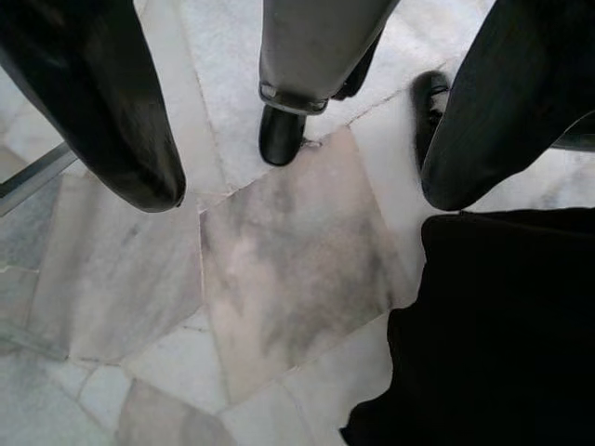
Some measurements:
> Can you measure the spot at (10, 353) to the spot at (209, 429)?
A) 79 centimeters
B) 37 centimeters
B)
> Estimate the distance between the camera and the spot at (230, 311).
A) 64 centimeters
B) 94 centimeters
A)
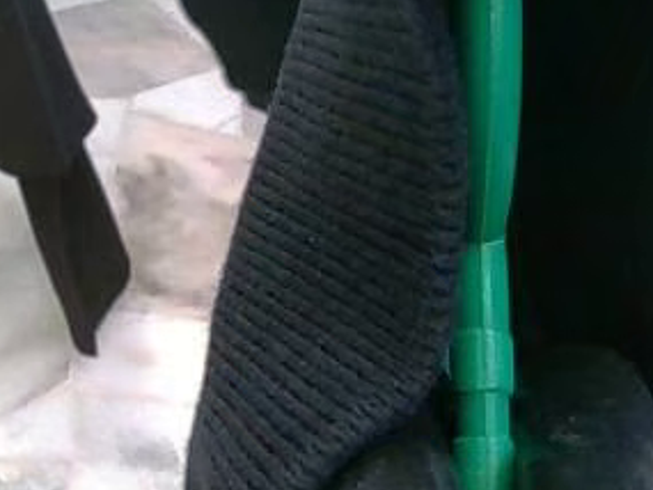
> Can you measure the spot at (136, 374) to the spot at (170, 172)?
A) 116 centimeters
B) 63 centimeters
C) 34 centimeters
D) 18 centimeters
C)
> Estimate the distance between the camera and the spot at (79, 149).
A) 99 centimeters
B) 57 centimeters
A)
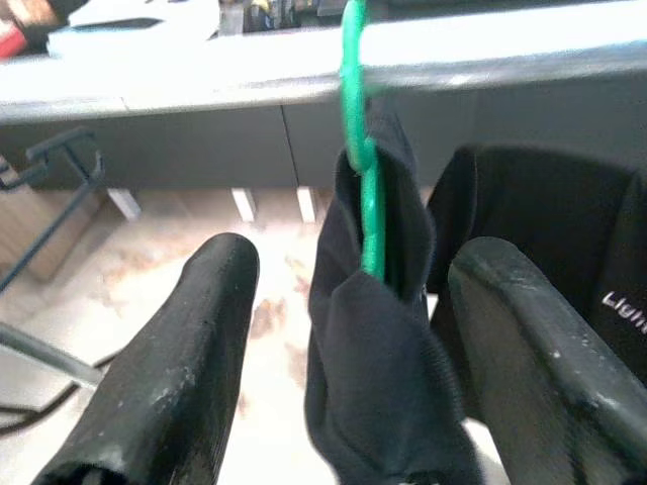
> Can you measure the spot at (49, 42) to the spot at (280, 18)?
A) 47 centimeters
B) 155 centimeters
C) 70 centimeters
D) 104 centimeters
A)
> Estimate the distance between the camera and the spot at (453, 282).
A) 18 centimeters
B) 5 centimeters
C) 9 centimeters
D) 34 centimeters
C)
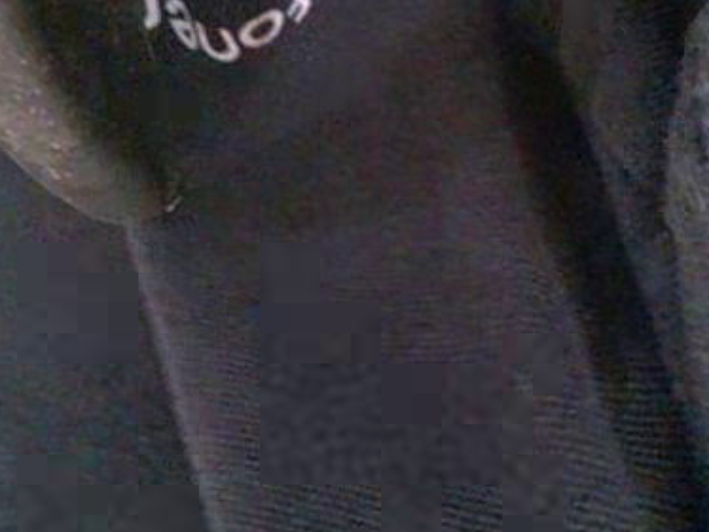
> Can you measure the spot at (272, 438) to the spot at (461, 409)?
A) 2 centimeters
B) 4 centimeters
A)
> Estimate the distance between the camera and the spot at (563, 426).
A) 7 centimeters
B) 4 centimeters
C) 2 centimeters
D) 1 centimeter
A)
